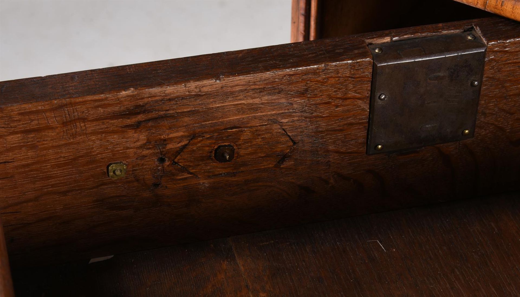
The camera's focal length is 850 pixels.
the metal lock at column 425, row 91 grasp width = 79 millimetres
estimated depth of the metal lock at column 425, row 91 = 484 millimetres
